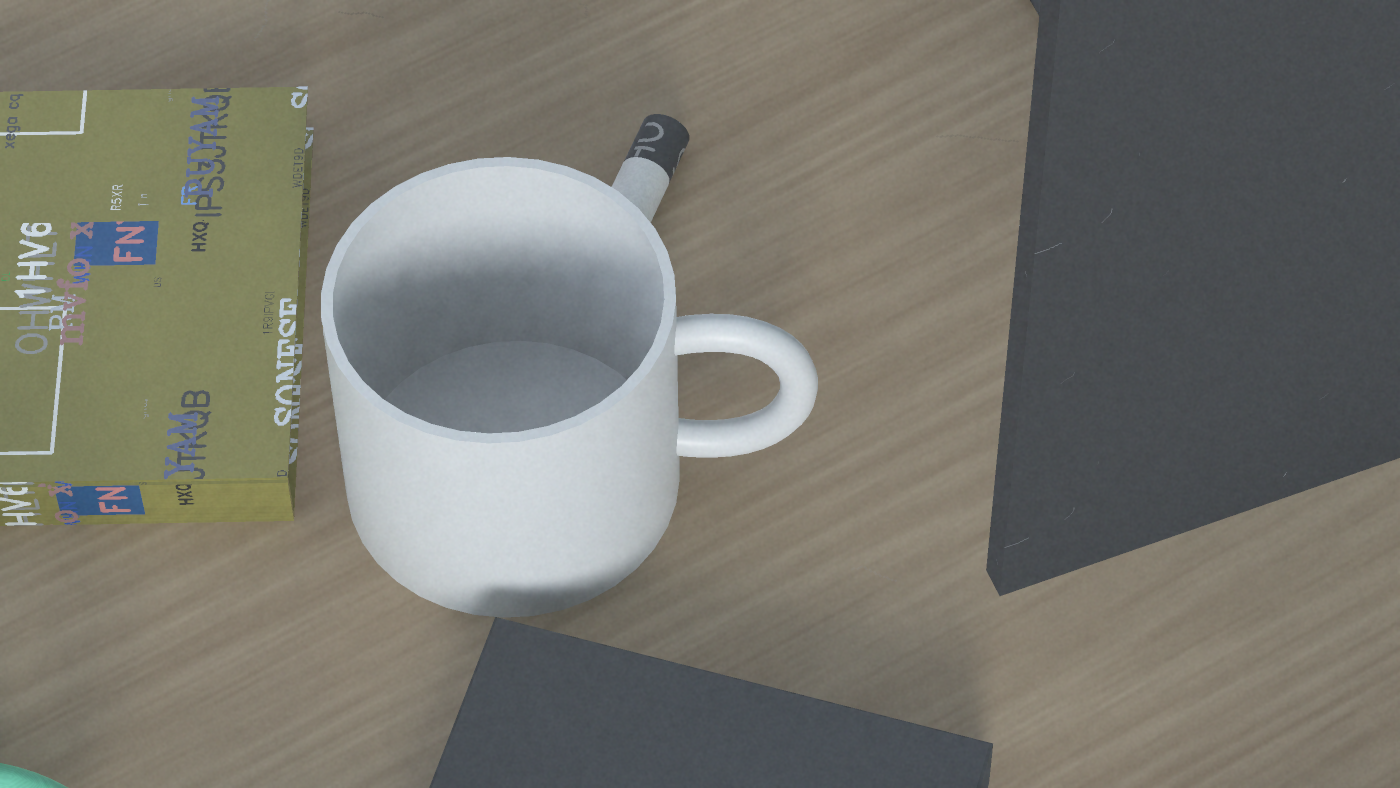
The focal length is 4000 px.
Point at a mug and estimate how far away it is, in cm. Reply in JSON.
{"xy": [518, 348], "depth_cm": 110.4}
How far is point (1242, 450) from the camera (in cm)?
94.9
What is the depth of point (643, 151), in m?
1.130
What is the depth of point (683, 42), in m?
1.172
